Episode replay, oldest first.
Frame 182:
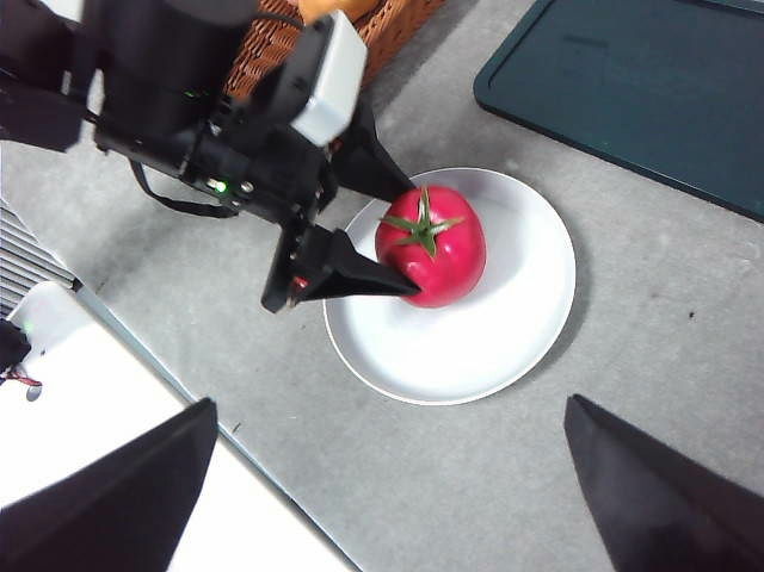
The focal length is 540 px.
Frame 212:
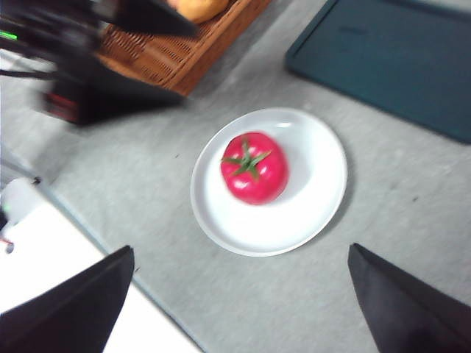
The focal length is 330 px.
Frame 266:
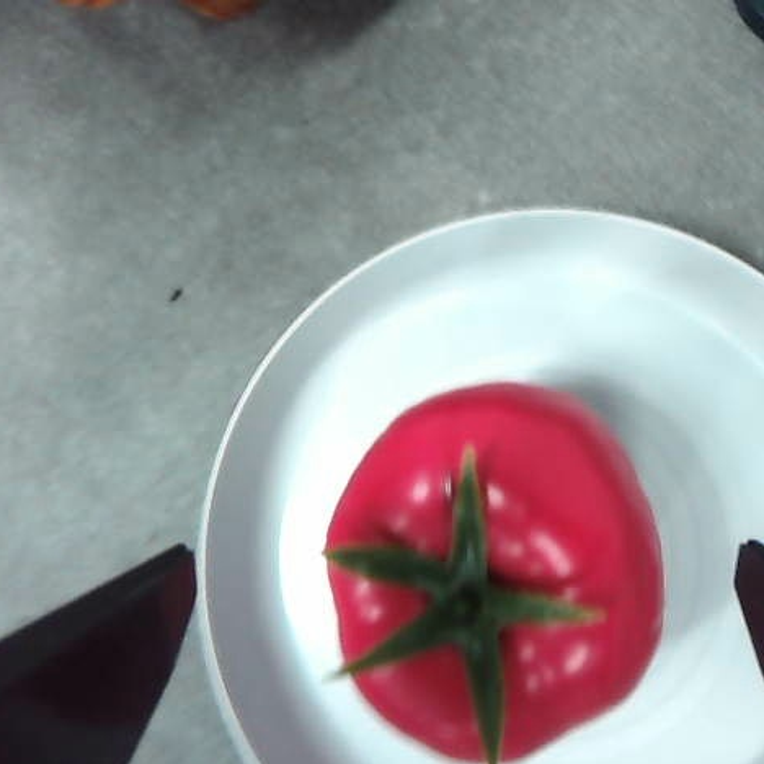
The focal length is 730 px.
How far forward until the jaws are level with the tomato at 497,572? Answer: 0.7 inches.
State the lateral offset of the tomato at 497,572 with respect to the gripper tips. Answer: 0.2 inches right, more or less.
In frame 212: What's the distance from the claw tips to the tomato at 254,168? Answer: About 8.8 inches from the tomato at 254,168.
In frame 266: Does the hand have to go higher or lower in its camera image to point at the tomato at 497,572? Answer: Needs to go down.
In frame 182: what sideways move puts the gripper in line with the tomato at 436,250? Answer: 1.1 inches right, approximately.
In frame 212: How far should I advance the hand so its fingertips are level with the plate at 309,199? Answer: About 9.3 inches along the axis.
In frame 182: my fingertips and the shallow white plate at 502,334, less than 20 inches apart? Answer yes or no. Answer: Yes
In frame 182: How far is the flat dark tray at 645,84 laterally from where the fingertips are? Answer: Approximately 7.5 inches right.
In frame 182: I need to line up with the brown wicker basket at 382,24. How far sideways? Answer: 0.3 inches left to line up with the brown wicker basket at 382,24.
